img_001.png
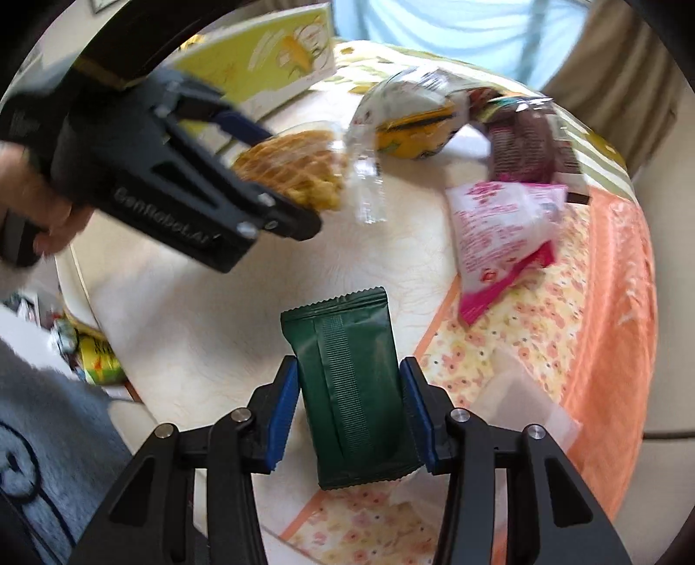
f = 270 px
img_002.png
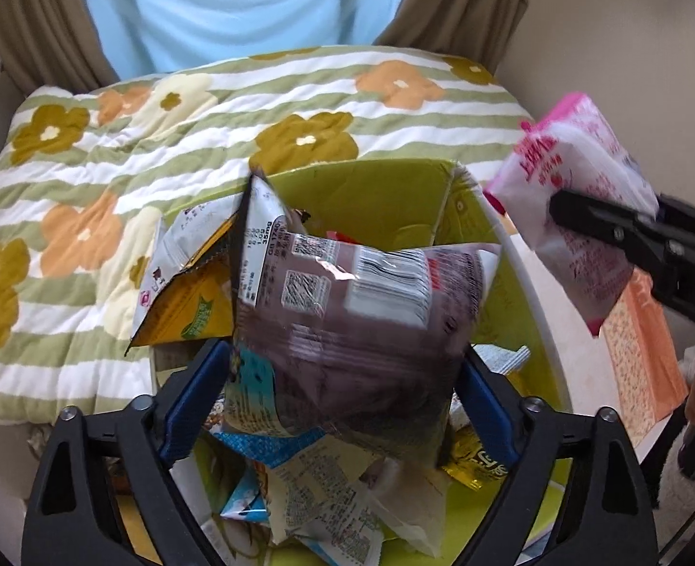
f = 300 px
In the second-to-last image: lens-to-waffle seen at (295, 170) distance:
0.11 metres
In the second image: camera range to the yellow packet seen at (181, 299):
0.14 metres
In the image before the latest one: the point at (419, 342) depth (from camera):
0.14 metres
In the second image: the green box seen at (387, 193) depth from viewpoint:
0.24 metres
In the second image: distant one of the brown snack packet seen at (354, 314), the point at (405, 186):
the point at (405, 186)
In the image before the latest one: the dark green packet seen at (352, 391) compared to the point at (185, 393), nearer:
the dark green packet seen at (352, 391)
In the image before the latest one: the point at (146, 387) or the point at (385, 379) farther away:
the point at (146, 387)
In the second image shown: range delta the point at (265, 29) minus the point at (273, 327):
0.69 metres
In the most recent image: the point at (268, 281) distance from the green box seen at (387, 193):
0.18 metres
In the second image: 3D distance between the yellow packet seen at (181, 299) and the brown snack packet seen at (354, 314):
0.10 metres
